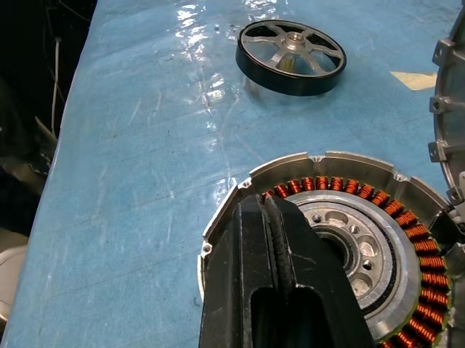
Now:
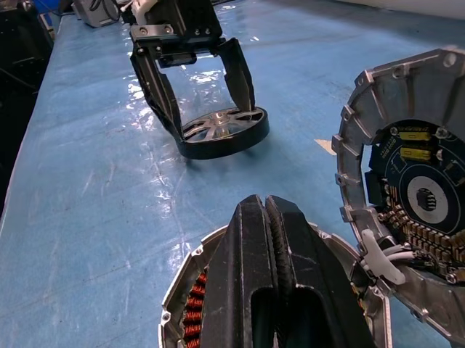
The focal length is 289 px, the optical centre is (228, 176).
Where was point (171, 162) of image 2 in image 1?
[221, 92]
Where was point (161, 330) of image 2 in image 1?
[201, 262]
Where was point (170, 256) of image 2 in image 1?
[214, 190]
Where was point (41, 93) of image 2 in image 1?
[93, 23]
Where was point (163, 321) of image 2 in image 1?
[203, 252]
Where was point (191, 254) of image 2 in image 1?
[237, 187]
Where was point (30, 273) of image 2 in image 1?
[81, 195]
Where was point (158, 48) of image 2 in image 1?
out of view
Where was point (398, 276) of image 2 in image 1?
out of view
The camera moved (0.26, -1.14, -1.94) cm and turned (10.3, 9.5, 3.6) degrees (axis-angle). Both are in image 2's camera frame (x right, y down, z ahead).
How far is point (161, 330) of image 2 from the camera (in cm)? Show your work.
Match in image 1: (201, 262)
Lens distortion: small
With the camera's turn undone = (201, 262) rotated by (-10.3, -9.5, -3.6) degrees = (155, 330)
Disparity in x = 155 − 161 = -6 px, too small to triangulate
Depth by eye ≈ 12.6 cm
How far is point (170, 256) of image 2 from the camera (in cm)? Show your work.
Match in image 1: (214, 190)
Lens distortion: small
With the camera's turn undone = (214, 190) rotated by (-10.3, -9.5, -3.6) degrees = (167, 247)
Disparity in y = 247 − 256 = -9 px, too small to triangulate
Depth by eye ≈ 19.2 cm
